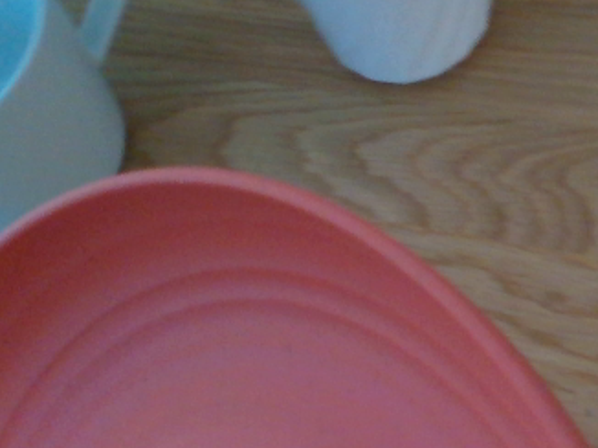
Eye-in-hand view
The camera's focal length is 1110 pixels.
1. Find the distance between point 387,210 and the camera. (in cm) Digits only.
40
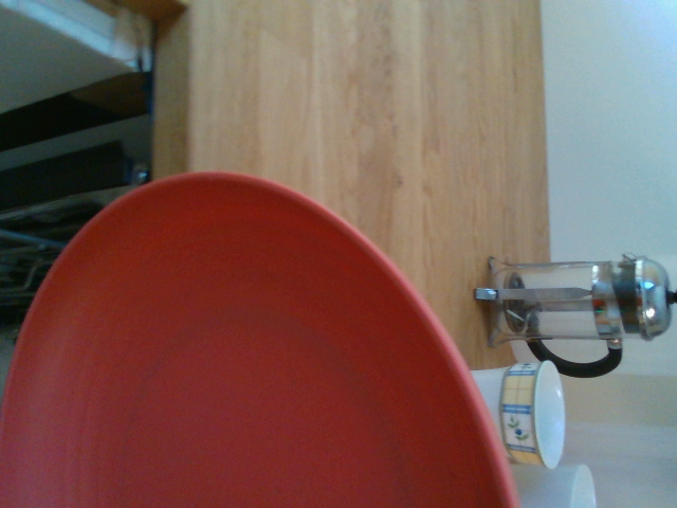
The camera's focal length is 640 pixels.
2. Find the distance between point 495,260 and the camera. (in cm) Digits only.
60
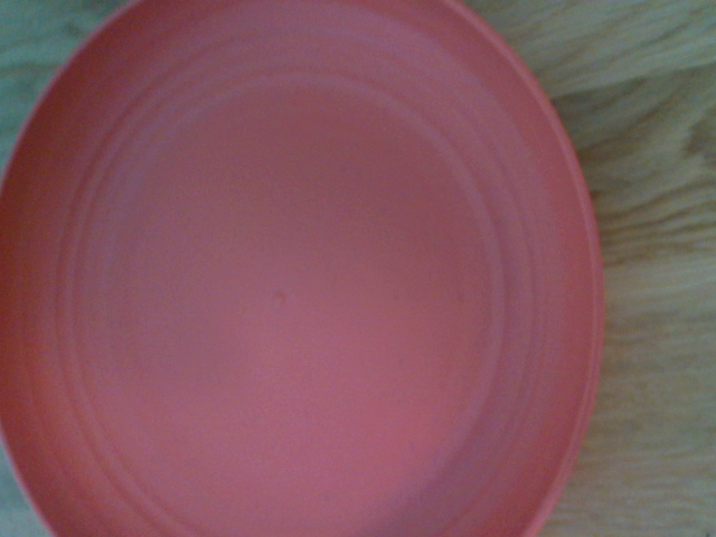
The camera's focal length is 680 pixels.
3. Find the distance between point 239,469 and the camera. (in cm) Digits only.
23
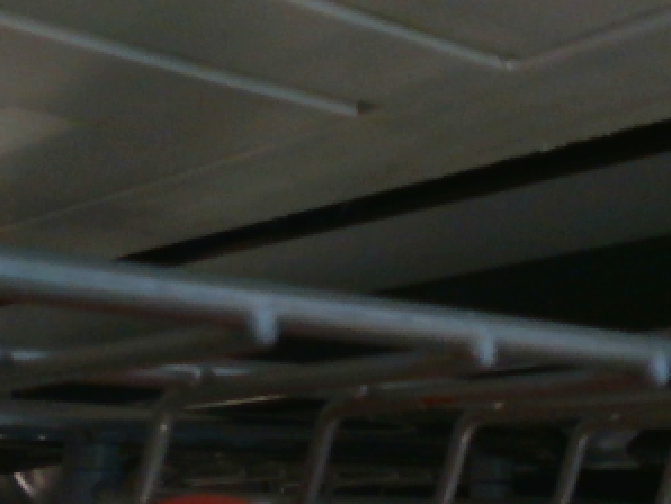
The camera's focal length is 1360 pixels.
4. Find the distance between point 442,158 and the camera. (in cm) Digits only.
36
